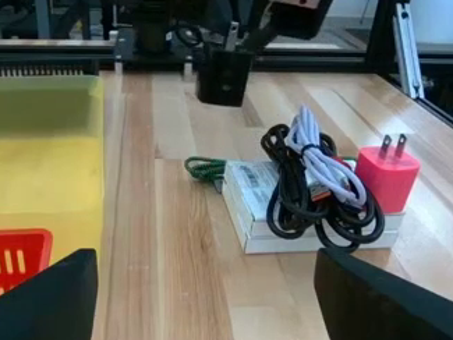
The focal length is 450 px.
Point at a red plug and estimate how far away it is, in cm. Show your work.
Pixel: (386, 176)
Opposite edges: (376, 145), (406, 203)
Size in pixels = sqrt((406 - 376)**2 + (203 - 145)**2) = 65 px
True size ~ 4.6 cm
Depth = focal length * true size / size in pixels = 450 * 4.6 / 65 = 31.8 cm
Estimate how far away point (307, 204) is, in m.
0.29
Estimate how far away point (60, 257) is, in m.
0.28
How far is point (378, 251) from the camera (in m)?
0.34
